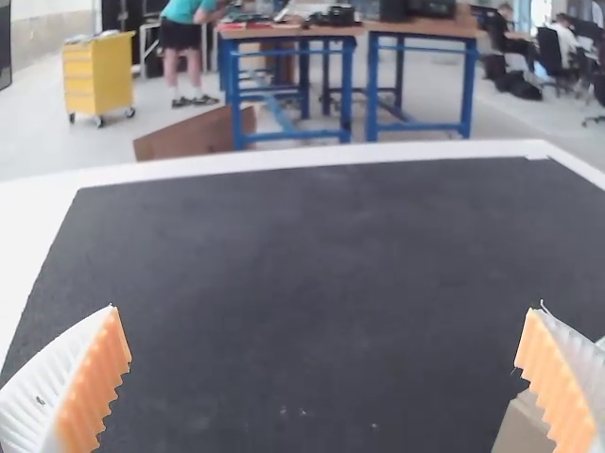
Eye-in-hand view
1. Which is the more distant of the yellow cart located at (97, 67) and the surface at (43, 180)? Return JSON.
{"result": "yellow cart located at (97, 67)"}
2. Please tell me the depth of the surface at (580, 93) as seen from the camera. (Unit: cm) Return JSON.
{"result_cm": 627}
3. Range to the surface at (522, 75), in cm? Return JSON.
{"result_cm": 644}
